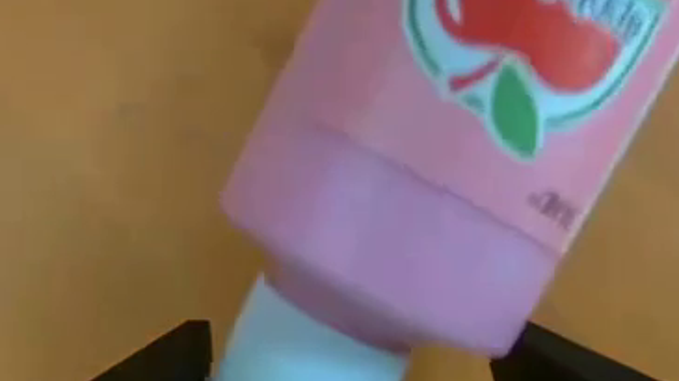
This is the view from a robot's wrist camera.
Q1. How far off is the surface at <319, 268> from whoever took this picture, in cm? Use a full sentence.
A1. The z-distance from the camera to the surface at <319, 268> is 8 centimetres.

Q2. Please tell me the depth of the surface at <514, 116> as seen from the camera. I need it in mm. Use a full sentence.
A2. The surface at <514, 116> has a depth from the camera of 76 millimetres.

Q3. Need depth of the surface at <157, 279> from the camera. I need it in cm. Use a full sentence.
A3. The estimated depth of the surface at <157, 279> from the camera is 12 centimetres.

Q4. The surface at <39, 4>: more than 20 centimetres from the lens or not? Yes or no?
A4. no

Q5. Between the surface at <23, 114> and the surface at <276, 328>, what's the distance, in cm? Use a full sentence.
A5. Taking depth into account, the surface at <23, 114> and the surface at <276, 328> are 7 centimetres apart.

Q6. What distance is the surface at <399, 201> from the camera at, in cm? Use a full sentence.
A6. From the lens, the surface at <399, 201> is about 8 centimetres away.

